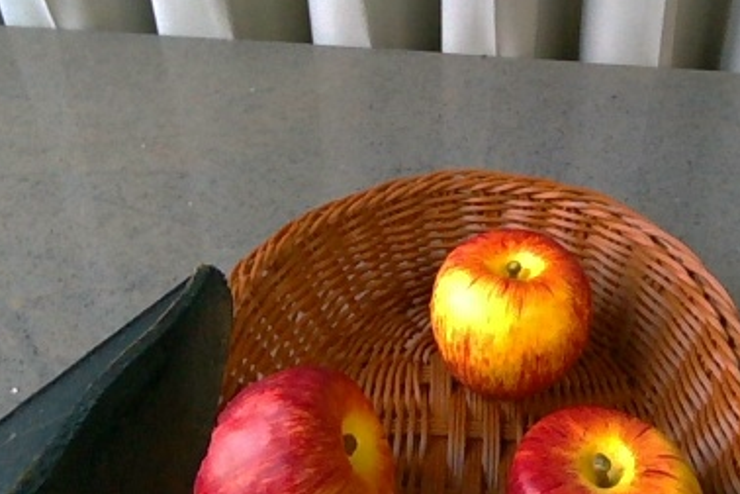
Input: If the gripper moves 200 mm in the direction it points, is it still short of the wicker basket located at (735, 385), or not? (yes/no)
Output: No.
Input: Quick one: is the wicker basket leftward of the tool tip? (yes/no)
Output: No.
Input: Looking at the wrist feed, should the fingers be moved up or down to point at the wicker basket?
Output: Go down.
